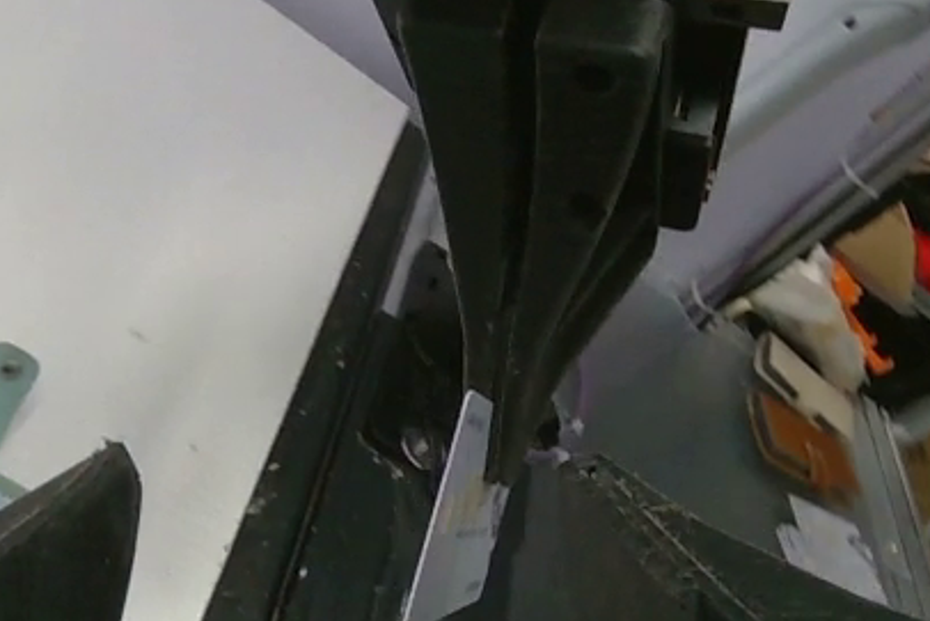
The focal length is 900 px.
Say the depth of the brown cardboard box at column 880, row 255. 39 in
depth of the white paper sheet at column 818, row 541 28 in
